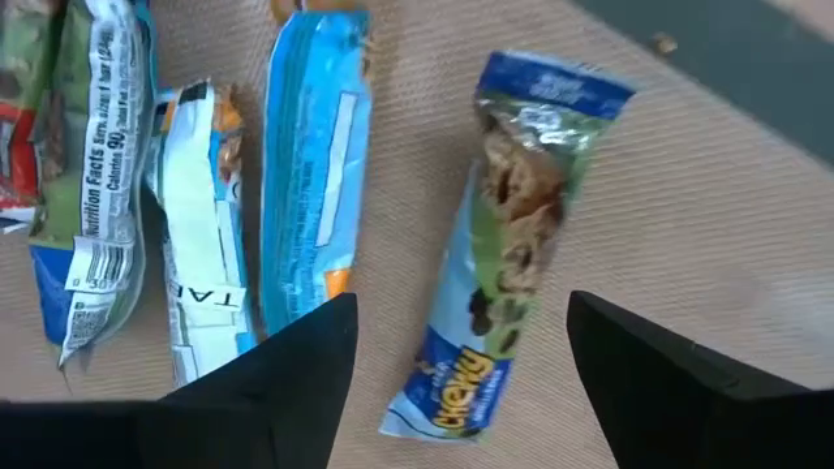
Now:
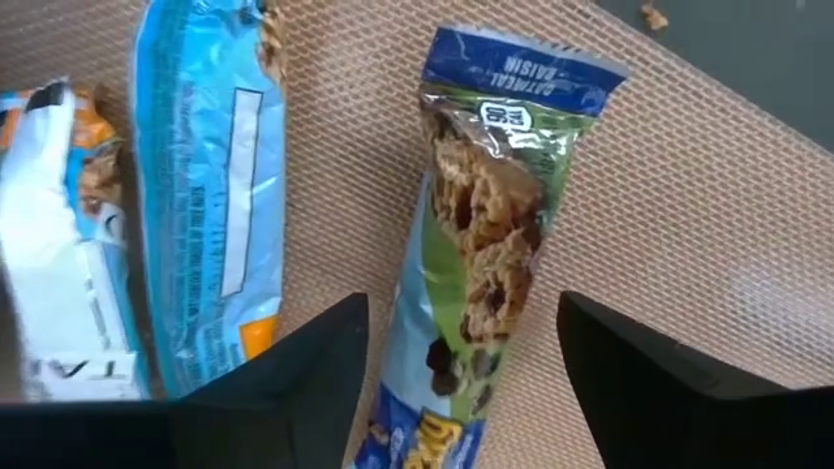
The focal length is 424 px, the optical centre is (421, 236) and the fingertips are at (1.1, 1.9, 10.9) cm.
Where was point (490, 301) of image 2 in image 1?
[520, 261]
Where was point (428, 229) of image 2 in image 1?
[475, 202]
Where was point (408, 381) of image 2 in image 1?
[451, 323]
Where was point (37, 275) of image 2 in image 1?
[185, 222]
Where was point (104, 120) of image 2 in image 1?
[235, 111]
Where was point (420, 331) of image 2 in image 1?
[463, 283]
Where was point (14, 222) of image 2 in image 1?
[173, 183]
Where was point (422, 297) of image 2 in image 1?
[467, 255]
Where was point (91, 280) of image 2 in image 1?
[220, 229]
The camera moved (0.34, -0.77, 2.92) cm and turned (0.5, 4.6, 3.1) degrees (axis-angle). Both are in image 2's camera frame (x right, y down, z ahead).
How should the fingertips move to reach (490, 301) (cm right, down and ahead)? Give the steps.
Match in image 1: (520, 261)
Lens distortion: small
Corrected for the turn = (520, 261) rotated by (-0.5, -4.6, -3.1) degrees = (486, 260)
Disparity in y = 260 − 301 = -41 px
Pixels from centre = 260 − 236 = 24 px
Depth = (focal length × move down − pixels from centre × move ahead) / disparity = (424 × (-0.77) − 24 × 2.92) / (-41) = (-326.48 − 70.08) / (-41) = -396.56 / (-41) = 9.7 cm
Right of the camera = (x − centre x) × depth / focal length = (490 − 421) × 9.7 / 424 = 1.6 cm
Down from the camera = (y − centre y) × depth / focal length = (301 − 236) × 9.7 / 424 = 1.5 cm
From the fingertips = (right, down, depth) − fingertips = (1.6, 1.5, 9.7) − (1.1, 1.9, 10.9) = (0.5, -0.4, -1.2) cm
Between the fingers? yes
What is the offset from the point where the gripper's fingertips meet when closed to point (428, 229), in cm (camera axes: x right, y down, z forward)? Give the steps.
Match in image 1: (475, 202)
Lens distortion: small
Corrected for the turn = (475, 202) rotated by (-0.5, -4.6, -3.1) degrees = (439, 204)
Disparity in y = 204 − 229 = -25 px
Pixels from centre = 204 − 236 = -32 px
Depth = (focal length × move down − pixels from centre × move ahead) / disparity = (424 × (-0.77) − (-32) × 2.92) / (-25) = (-326.48 − (-93.44)) / (-25) = -233.04 / (-25) = 9.3 cm
Right of the camera = (x − centre x) × depth / focal length = (428 − 421) × 9.3 / 424 = 0.2 cm
Down from the camera = (y − centre y) × depth / focal length = (229 − 236) × 9.3 / 424 = -0.2 cm
From the fingertips = (right, down, depth) − fingertips = (0.2, -0.2, 9.3) − (1.1, 1.9, 10.9) = (-0.9, -2.1, -1.6) cm
Between the fingers? no
